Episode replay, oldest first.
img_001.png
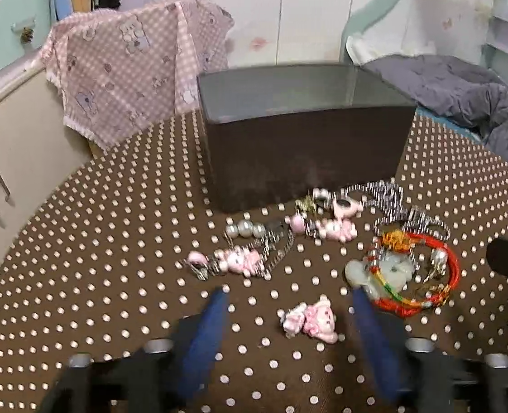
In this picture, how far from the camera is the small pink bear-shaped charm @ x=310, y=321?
0.122 m.

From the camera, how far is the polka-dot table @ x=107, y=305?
0.136 m.

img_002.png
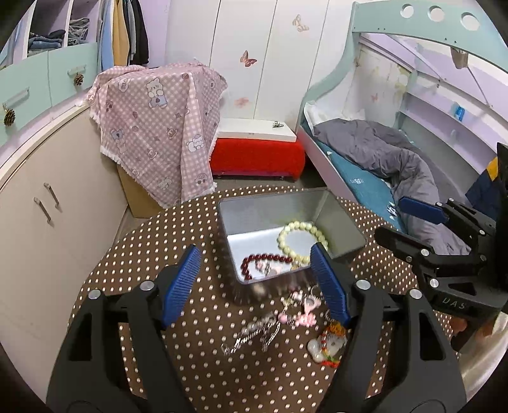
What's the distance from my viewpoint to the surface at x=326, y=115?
1.420 m.

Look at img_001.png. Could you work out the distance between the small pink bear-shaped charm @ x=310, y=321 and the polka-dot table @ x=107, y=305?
0.112 m.

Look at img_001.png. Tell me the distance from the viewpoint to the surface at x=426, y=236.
0.158 m.

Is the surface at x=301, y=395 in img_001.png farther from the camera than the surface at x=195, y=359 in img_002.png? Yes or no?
No.

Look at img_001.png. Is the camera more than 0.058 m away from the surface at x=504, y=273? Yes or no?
Yes.

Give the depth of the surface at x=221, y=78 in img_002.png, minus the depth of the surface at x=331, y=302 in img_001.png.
0.998 m.

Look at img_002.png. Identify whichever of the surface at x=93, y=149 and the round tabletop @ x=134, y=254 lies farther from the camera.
The surface at x=93, y=149.

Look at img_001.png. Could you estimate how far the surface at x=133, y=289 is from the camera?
0.144 m.

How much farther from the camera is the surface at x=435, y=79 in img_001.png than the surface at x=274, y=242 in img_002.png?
0.767 m.

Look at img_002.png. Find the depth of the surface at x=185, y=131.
0.723 m.

